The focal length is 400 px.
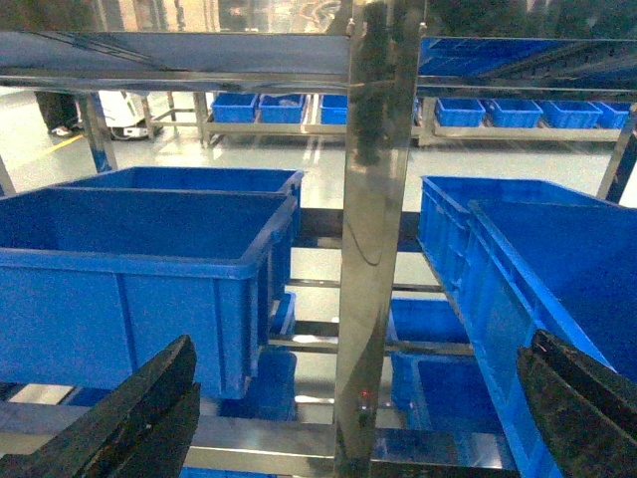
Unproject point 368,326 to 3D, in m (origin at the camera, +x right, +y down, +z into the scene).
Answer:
(0.031, 0.058, 0.306)

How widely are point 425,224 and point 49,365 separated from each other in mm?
751

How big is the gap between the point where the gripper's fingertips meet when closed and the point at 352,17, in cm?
17.7

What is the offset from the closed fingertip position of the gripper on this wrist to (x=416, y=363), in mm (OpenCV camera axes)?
(194, 238, 815)

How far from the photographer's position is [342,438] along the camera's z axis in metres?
0.382

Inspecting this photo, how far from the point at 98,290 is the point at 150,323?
62mm

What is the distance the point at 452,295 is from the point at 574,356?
0.610m

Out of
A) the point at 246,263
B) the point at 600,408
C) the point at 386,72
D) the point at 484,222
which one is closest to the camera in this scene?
the point at 600,408

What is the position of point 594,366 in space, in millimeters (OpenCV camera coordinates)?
(55, 24, 82)

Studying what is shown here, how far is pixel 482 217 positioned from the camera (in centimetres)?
55.9

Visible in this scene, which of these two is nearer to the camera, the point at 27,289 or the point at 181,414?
the point at 181,414

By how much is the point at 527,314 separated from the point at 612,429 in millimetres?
339

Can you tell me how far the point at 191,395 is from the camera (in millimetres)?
98

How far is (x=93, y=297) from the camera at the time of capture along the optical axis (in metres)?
0.415

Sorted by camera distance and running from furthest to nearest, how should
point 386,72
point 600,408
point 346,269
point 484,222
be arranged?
point 484,222, point 346,269, point 386,72, point 600,408

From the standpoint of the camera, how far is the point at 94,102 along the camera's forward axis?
985mm

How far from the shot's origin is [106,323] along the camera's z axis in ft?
1.414

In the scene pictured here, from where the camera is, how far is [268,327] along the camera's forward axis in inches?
21.14

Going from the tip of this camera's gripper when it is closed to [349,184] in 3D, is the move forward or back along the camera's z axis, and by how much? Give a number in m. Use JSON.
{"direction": "forward", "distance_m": 0.155}

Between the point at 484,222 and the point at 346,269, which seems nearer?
the point at 346,269

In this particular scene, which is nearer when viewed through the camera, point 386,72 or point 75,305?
point 386,72

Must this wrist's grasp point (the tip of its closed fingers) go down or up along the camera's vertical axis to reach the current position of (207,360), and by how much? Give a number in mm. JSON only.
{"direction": "down", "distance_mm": 100}

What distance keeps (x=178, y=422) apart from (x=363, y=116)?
0.191 metres

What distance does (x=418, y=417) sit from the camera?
82.2 cm

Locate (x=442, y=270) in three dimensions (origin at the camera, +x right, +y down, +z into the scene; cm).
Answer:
(21.7, 4.0, 76.2)

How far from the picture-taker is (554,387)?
0.293 feet

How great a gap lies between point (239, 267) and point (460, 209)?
0.415 m
